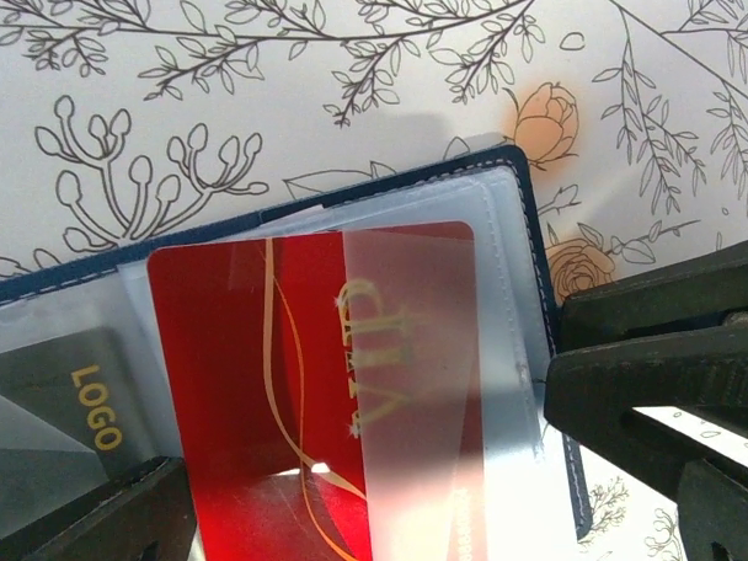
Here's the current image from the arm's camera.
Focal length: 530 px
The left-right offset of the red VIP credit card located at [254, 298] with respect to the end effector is 3.1 centimeters to the left.
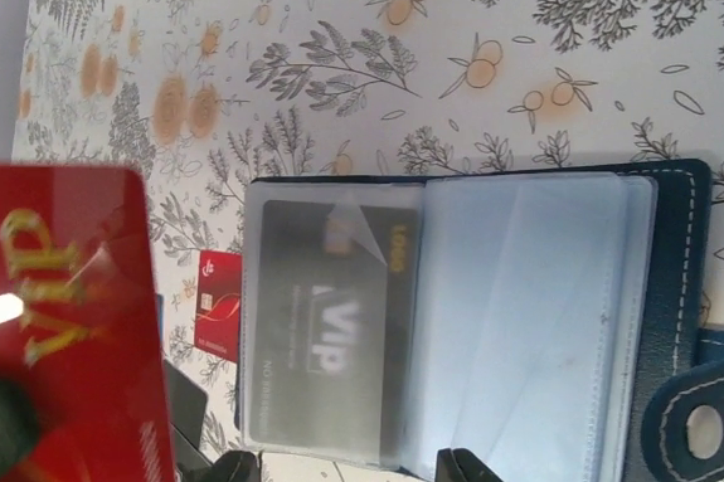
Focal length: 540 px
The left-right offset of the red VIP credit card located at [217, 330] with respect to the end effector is 7.3 centimeters to the left.
